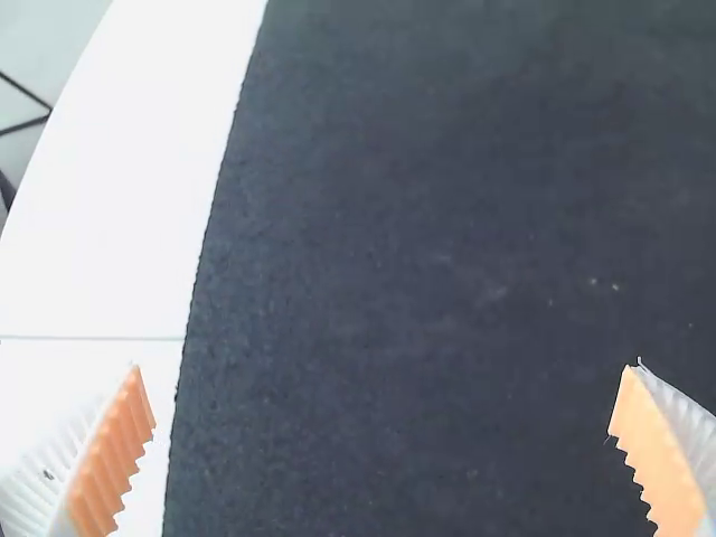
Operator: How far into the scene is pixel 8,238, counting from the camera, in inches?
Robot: It's about 20.7 inches away.
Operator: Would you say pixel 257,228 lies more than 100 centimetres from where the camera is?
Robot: no
